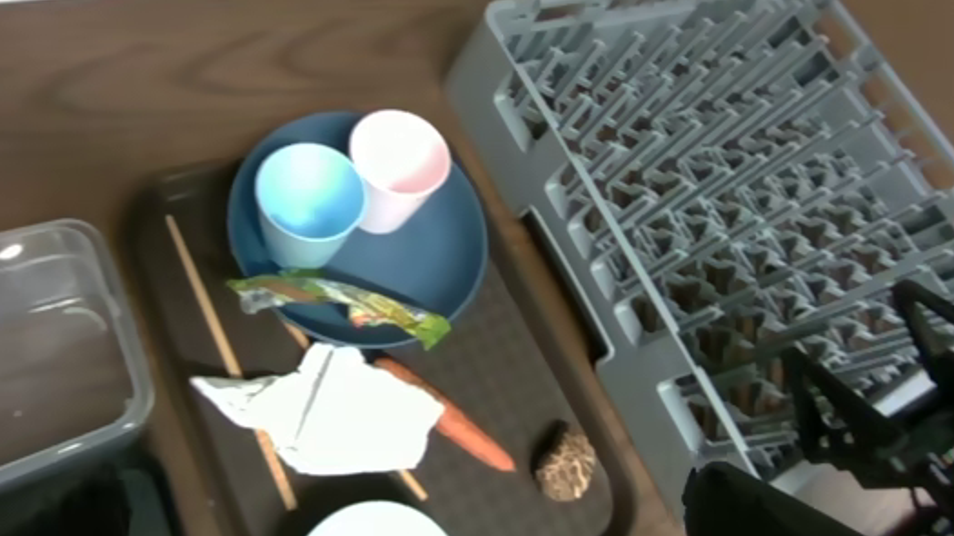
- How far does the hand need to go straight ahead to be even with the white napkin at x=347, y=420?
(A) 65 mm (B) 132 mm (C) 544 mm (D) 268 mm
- (D)
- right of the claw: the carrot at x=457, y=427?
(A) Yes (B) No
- (A)
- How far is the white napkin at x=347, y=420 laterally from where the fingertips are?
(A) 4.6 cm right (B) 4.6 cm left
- (B)
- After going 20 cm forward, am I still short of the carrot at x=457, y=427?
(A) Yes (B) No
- (A)
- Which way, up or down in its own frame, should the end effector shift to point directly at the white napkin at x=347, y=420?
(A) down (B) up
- (A)
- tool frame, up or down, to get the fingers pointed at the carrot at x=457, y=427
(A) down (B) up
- (A)
